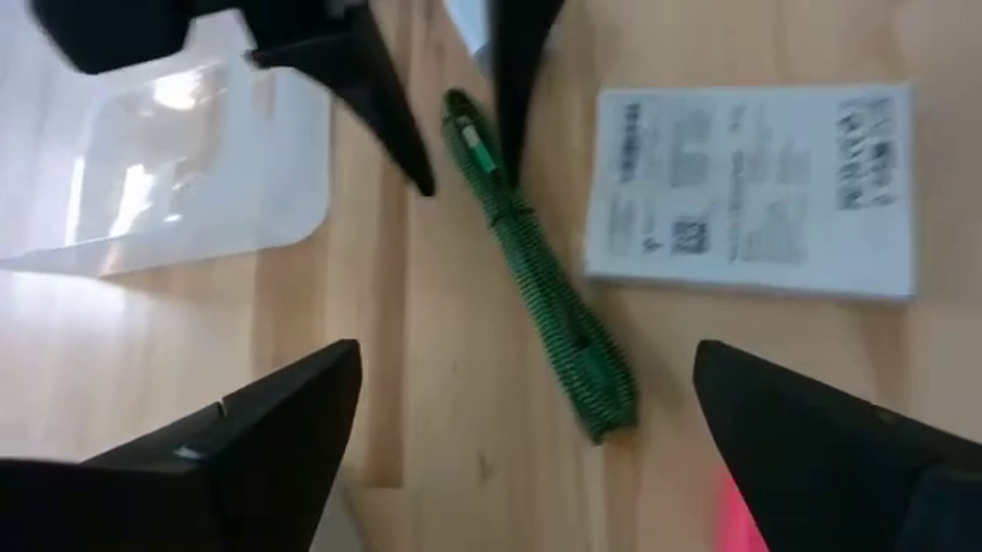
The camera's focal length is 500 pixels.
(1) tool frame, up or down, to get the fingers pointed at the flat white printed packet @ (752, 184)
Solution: Up.
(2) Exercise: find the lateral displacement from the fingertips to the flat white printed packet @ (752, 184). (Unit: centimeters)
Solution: Right: 9.1 centimeters.
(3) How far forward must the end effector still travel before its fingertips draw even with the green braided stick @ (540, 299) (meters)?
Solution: 0.095 meters.
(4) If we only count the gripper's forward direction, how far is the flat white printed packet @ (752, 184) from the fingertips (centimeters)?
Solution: 9.9 centimeters.
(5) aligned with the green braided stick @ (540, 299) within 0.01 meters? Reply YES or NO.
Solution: NO.
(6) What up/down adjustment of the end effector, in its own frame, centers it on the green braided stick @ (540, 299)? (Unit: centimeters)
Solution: Down: 2.3 centimeters.
